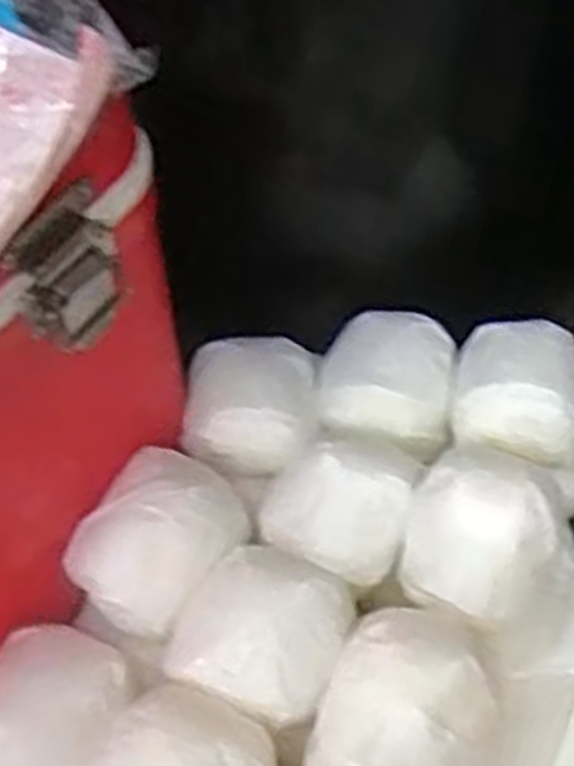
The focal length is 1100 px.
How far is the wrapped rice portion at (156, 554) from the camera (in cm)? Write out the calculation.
Opposite edges: (216, 471), (97, 610)
True size ≈ 8.5 cm
Apparent size = √((216 - 97)² + (610 - 471)²) = 183 px
Depth = focal length × true size / apparent size = 1100 × 8.5 / 183 = 51.1 cm
